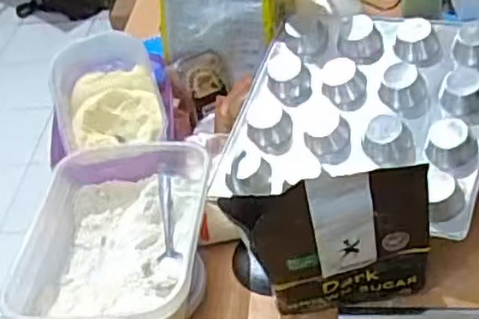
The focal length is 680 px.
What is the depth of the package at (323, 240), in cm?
62.6
